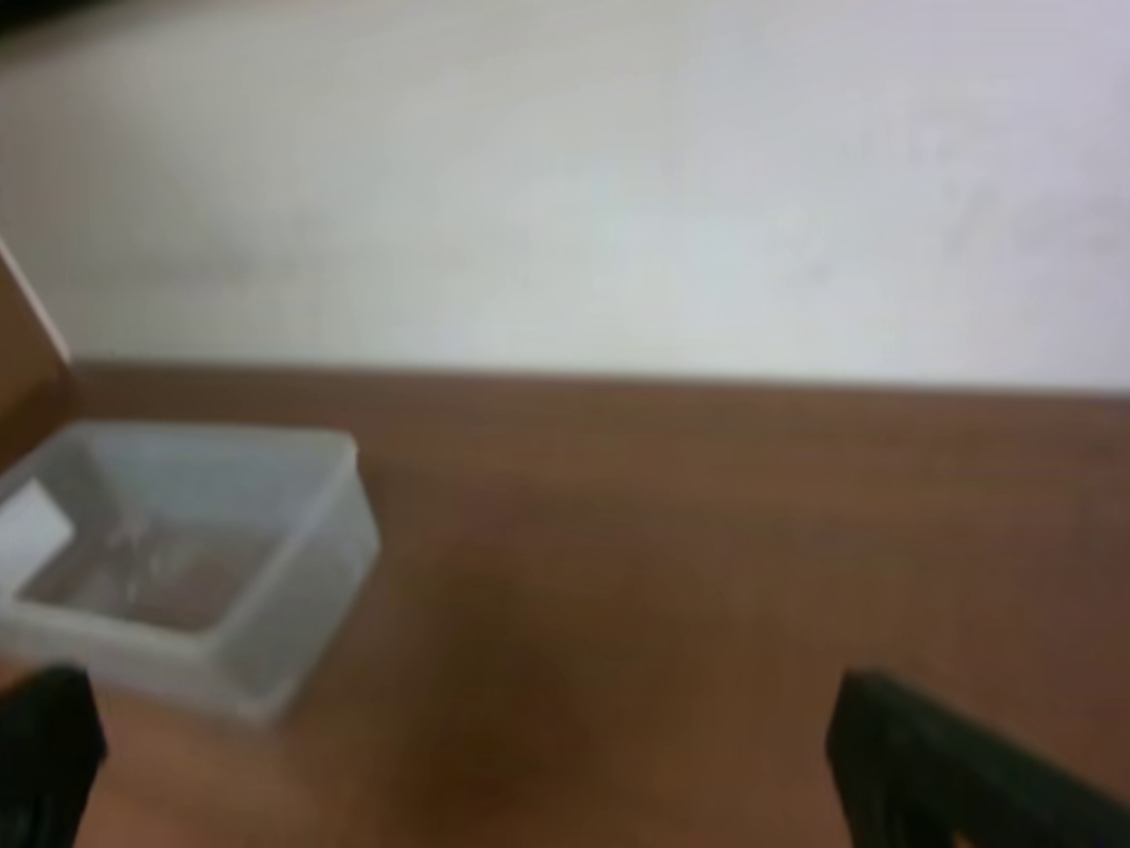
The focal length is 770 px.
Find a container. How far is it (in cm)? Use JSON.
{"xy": [158, 557], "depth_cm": 65.9}
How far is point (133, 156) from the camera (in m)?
0.811
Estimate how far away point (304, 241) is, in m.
0.778
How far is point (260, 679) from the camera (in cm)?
46.4
